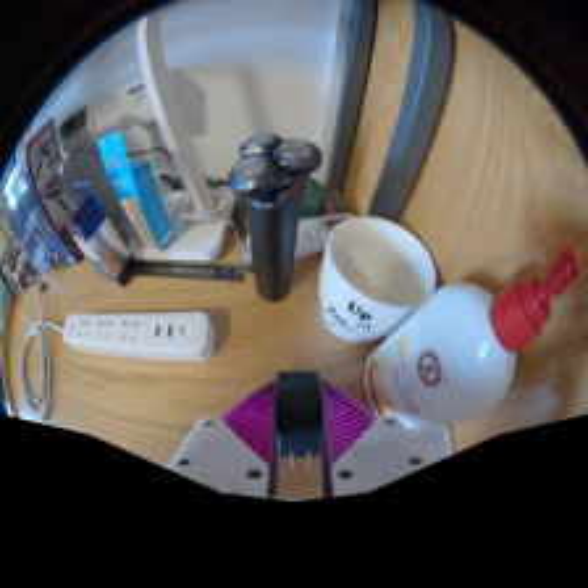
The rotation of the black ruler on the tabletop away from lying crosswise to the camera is 3°.
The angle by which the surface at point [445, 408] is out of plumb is 1°.
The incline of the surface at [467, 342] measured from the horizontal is 75°.
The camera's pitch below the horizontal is 58°.
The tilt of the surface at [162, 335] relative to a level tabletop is 2°.
